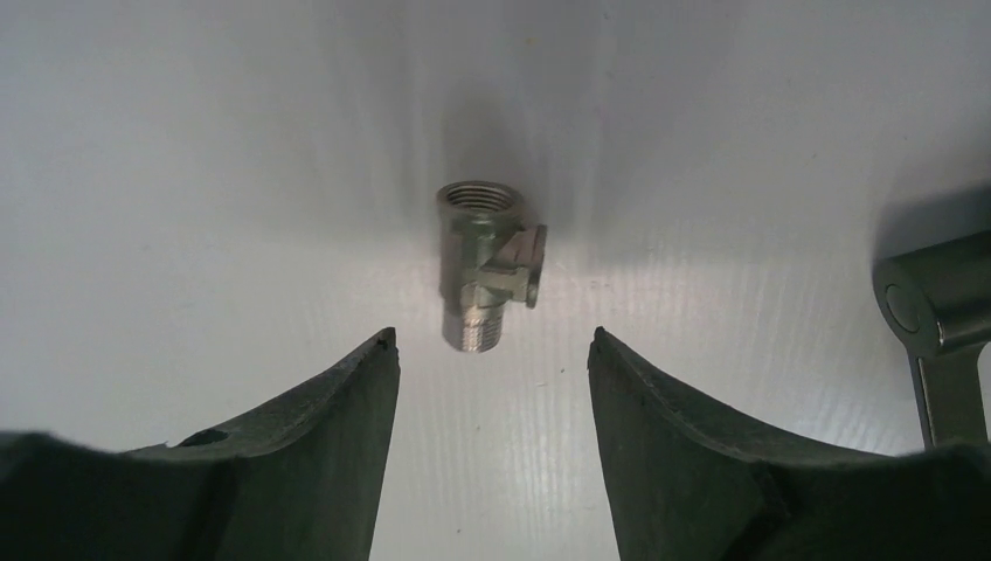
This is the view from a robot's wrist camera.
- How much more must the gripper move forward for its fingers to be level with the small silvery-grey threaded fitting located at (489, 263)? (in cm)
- Still 1.5 centimetres.
